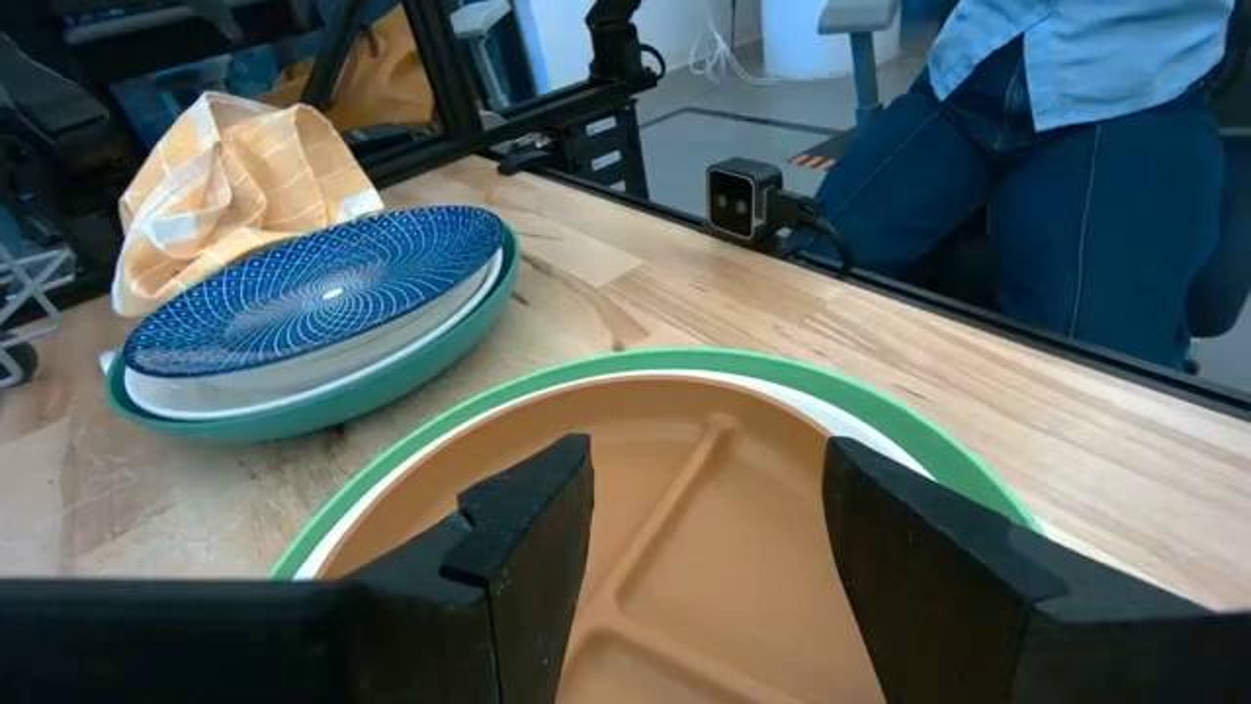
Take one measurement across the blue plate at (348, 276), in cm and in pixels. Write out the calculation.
Actual size ≈ 21.8 cm
Edges: (123, 358), (503, 225)
Size in pixels = sqrt((503 - 123)^2 + (358 - 225)^2) = 403 px
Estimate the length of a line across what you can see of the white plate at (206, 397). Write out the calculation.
Actual size ≈ 18.0 cm
Edges: (140, 408), (480, 302)
Size in pixels = sqrt((480 - 140)^2 + (408 - 302)^2) = 356 px
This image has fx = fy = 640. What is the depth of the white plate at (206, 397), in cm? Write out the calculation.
Depth = focal length * actual size / size in pixels = 640 * 18.0 / 356 = 32.4 cm
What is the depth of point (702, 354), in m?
0.273
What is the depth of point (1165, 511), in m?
0.223
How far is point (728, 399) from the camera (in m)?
0.242
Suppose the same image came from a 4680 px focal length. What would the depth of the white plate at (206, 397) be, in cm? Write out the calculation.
Depth = focal length * actual size / size in pixels = 4680 * 18.0 / 356 = 236.6 cm
